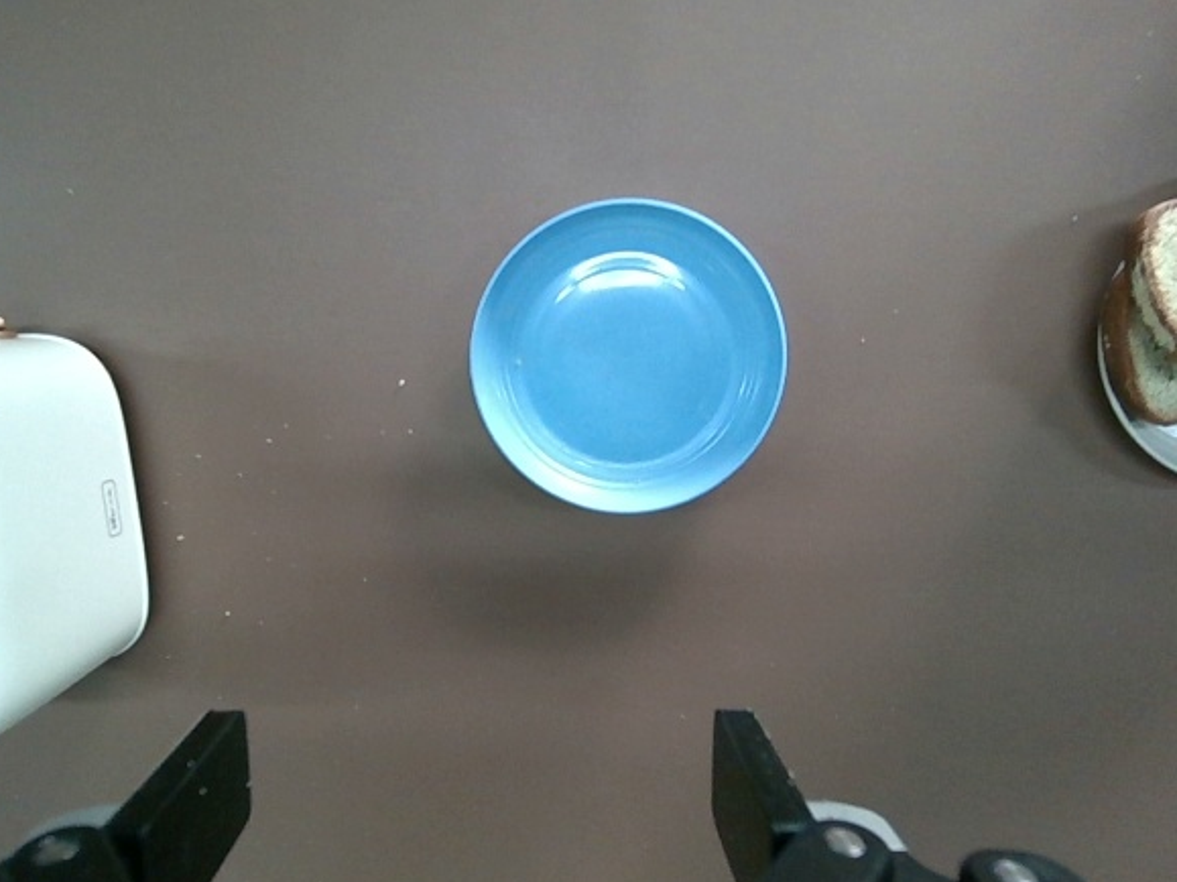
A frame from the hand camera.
Of the white toaster and the blue plate, which sits deeper in the scene? Format: JSON Answer: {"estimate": "blue plate"}
Give me the range from the camera to the bread slice located at 1143,370. (in centimetres) A rough figure will do. Format: JSON Answer: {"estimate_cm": 46}
Is the width of the blue plate above 30 centimetres? Format: JSON Answer: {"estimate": false}
